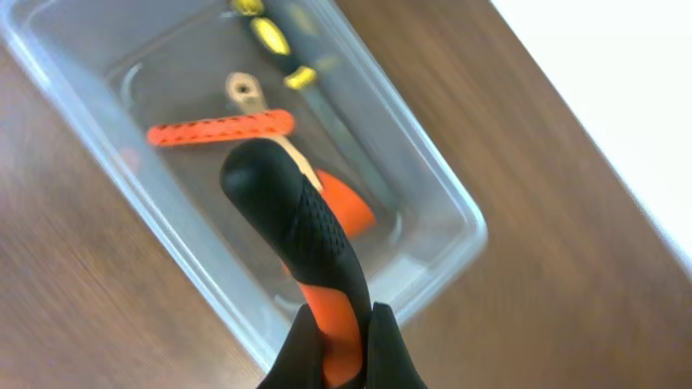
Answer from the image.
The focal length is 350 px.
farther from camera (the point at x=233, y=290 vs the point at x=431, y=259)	The point at x=233, y=290.
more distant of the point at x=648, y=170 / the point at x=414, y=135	The point at x=648, y=170.
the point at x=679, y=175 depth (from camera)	352 millimetres.
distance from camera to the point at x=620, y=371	380 millimetres.
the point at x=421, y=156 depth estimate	267 millimetres.
